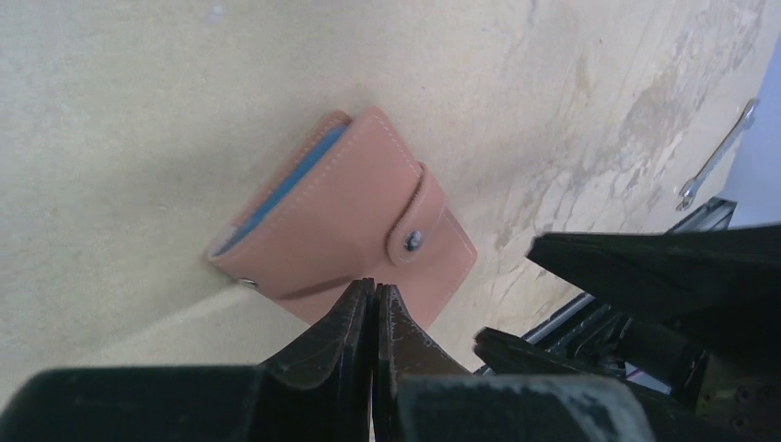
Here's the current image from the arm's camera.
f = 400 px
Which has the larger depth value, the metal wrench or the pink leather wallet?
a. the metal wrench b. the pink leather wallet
a. the metal wrench

